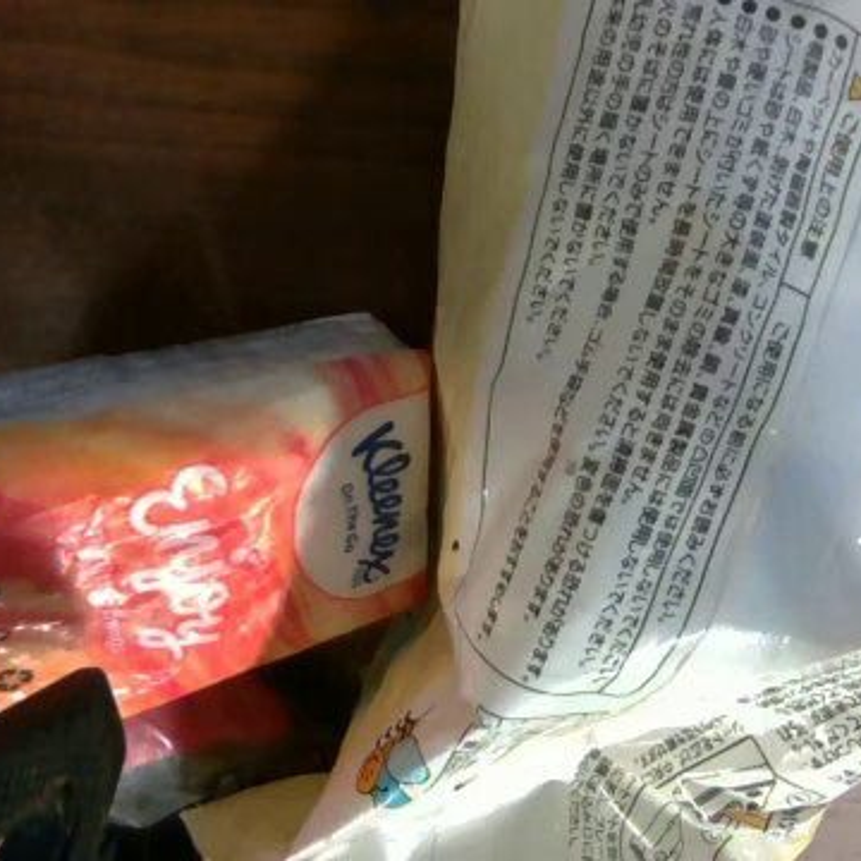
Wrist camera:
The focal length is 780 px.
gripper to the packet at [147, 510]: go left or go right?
left
